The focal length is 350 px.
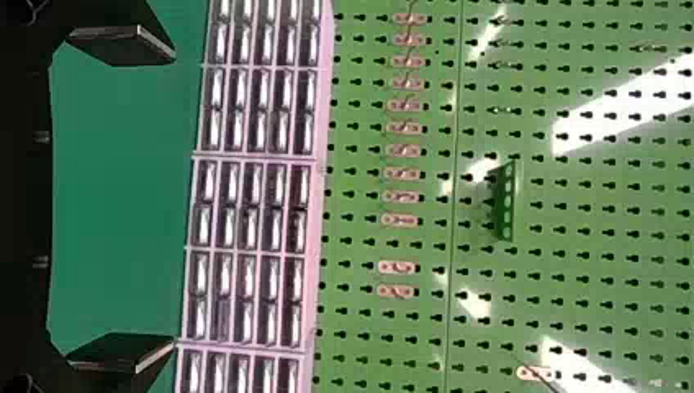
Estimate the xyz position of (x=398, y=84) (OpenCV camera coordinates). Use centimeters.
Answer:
(10.9, -25.3, 77.4)

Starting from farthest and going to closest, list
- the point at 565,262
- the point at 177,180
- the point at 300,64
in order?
the point at 565,262 → the point at 300,64 → the point at 177,180

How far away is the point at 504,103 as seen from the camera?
75.8cm

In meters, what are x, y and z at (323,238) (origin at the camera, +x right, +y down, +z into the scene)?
(-0.056, 0.085, 0.780)

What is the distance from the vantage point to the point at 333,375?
2.421 ft

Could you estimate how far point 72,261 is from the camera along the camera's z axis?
392mm

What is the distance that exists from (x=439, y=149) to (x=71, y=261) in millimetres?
649

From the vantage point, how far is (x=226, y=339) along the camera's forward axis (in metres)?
0.61

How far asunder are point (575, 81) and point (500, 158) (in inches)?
9.21

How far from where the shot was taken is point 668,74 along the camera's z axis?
74.2 cm

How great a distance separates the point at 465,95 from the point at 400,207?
0.921 ft

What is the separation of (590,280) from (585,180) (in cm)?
20.7

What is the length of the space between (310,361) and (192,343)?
22.1 cm

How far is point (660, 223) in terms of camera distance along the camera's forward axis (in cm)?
72.2

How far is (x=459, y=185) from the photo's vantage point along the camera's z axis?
0.75 metres

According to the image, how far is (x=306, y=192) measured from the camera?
61.0 centimetres

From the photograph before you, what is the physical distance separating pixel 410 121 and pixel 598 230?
1.484ft

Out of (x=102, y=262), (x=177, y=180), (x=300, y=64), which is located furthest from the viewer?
(x=300, y=64)

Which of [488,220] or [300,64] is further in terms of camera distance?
[488,220]

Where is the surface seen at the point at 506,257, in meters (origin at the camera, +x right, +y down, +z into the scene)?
(0.329, 0.121, 0.735)

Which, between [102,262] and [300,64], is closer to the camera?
[102,262]

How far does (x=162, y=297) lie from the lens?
562 millimetres
